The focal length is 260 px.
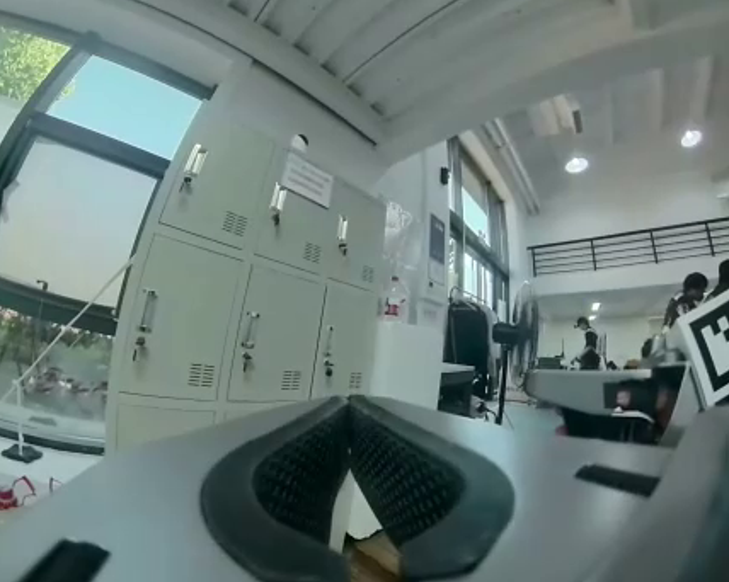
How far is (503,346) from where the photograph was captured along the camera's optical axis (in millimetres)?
1818

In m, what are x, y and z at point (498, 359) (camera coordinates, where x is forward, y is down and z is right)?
(2.719, 0.789, 1.516)

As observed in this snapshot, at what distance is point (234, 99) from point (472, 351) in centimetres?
276.0

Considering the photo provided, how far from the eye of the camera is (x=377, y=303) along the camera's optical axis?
1127mm

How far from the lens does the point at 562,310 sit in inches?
205.34

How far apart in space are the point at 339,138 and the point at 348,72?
19.03 inches

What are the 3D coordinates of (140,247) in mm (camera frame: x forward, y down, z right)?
(512, -105, -566)

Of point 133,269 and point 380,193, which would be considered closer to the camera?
point 133,269

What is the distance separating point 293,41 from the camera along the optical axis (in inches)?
46.31

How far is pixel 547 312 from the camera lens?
552.0 cm

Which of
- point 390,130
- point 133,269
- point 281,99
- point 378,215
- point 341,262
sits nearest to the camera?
point 133,269

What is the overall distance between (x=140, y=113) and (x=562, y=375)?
192.3 centimetres

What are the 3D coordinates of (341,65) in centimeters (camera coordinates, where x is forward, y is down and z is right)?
(137.2, -152.2, -13.5)

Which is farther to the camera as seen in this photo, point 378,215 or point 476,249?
point 476,249

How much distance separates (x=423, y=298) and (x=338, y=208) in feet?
4.679

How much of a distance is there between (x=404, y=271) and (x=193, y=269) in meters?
1.054

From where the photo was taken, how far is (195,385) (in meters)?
0.596

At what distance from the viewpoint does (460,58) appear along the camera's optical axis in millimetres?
1216

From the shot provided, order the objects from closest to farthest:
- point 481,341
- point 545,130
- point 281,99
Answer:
point 281,99
point 481,341
point 545,130

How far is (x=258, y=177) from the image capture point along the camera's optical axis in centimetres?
75.5

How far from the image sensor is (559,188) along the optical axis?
5354 mm

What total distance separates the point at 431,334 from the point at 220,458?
136.3cm

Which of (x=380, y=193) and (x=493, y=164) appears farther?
(x=493, y=164)
